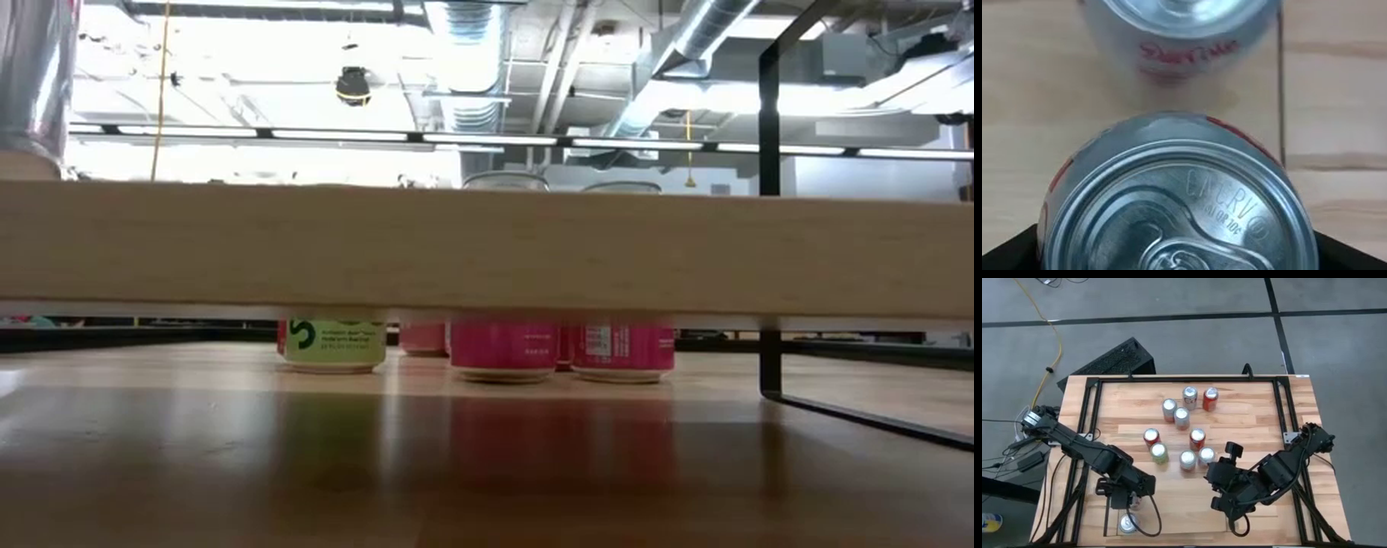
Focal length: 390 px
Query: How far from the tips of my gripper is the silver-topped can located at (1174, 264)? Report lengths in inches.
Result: 1.2 inches from the fingertips.
